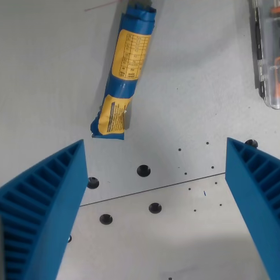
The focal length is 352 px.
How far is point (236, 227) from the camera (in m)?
0.509
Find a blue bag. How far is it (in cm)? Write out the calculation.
Position in the image: (124, 70)
Edges: (112, 66), (140, 74)
Size in the image = √((140 - 112)² + (74 - 66)²) = 29 px
True size ≈ 3.1 cm
Depth = focal length · true size / size in the image = 352 · 3.1 / 29 = 37.6 cm
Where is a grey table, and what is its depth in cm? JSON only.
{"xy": [28, 75], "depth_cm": 40.5}
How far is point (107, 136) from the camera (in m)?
0.411
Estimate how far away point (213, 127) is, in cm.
44.1
